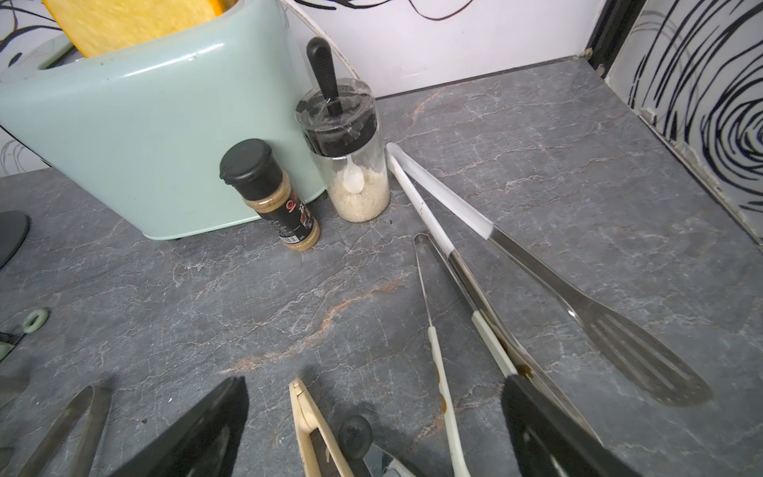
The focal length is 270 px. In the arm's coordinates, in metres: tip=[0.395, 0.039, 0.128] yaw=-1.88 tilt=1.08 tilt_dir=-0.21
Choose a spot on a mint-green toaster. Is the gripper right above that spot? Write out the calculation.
Mint-green toaster: pixel (133, 118)
Where the gripper would land: (404, 413)
Gap right in the picture ~ -0.171 m
Gap up in the picture ~ 0.160 m
Picture right, in the arm's axes = (cos(yaw), sin(yaw)) = (cos(-1.88), sin(-1.88)) = (-0.304, -0.953)
Picture up, in the arm's axes = (-sin(yaw), cos(yaw)) = (0.953, -0.304)
Move = gap right * picture right + gap up * picture up = -0.171 * (-0.304, -0.953) + 0.160 * (0.953, -0.304) = (0.204, 0.114) m
New position = tip + move = (0.395, 0.039) + (0.204, 0.114) = (0.599, 0.153) m
Distance to move = sqrt(0.204**2 + 0.114**2) = 0.234 m
Lined up (within 0.02 m)? 0.234 >= 0.02, so no
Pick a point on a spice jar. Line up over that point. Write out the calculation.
Spice jar: pixel (250, 171)
Where the gripper would land: (404, 413)
Gap right in the picture ~ -0.091 m
Gap up in the picture ~ 0.130 m
Picture right, in the arm's axes = (cos(yaw), sin(yaw)) = (cos(-1.88), sin(-1.88)) = (-0.304, -0.953)
Picture up, in the arm's axes = (-sin(yaw), cos(yaw)) = (0.953, -0.304)
Move = gap right * picture right + gap up * picture up = -0.091 * (-0.304, -0.953) + 0.130 * (0.953, -0.304) = (0.152, 0.047) m
New position = tip + move = (0.395, 0.039) + (0.152, 0.047) = (0.547, 0.086) m
Distance to move = sqrt(0.152**2 + 0.047**2) = 0.159 m
Lined up already (within 0.02 m)? 0.159 >= 0.02, so no
